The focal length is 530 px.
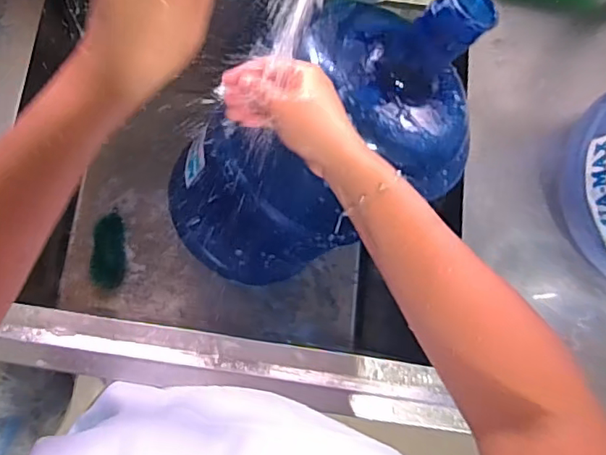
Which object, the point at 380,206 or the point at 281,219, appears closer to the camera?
the point at 380,206

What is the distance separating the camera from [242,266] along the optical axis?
2.439ft

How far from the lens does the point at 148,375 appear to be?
543 millimetres

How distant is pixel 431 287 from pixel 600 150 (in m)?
0.306

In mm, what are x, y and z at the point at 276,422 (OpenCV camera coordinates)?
(-24, 141, 404)

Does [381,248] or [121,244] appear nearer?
[381,248]

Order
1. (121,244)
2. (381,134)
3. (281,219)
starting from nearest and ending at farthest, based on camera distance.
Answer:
(381,134) → (281,219) → (121,244)

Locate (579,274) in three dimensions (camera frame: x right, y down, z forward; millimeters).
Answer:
(289, 47, 664)

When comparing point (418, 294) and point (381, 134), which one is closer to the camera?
point (418, 294)

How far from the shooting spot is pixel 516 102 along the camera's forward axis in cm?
69.2

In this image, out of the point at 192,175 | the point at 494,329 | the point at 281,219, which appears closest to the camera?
the point at 494,329

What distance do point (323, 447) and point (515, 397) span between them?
0.407ft

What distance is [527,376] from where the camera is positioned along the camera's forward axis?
1.230ft

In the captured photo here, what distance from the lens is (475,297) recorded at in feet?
1.283

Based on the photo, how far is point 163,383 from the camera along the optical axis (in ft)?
1.795

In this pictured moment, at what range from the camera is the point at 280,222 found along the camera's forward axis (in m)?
0.632

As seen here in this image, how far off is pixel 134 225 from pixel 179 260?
0.102 m

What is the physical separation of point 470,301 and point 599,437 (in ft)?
0.321

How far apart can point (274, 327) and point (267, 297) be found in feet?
0.177

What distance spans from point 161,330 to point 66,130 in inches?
13.27

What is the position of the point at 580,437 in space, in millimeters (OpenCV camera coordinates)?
(154, 120, 362)

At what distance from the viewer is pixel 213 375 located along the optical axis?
558mm

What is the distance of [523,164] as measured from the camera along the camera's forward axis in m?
0.669
